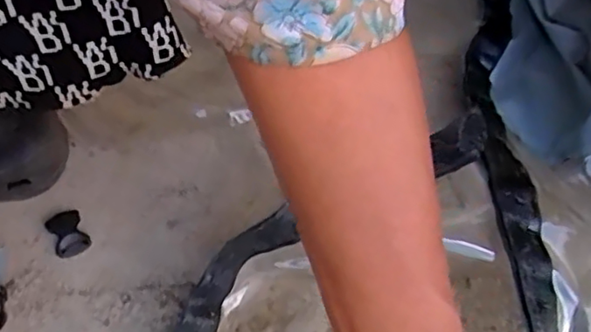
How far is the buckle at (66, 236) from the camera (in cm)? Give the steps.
Endpoints: (59, 212), (76, 255)
Actual size ~ 3.6 cm
Size in the image = sqrt((76 - 59)**2 + (255 - 212)**2) = 46 px
Focal length ~ 610 px
Distance from the camera = focal length * actual size / size in the image = 610 * 3.6 / 46 = 47.7 cm
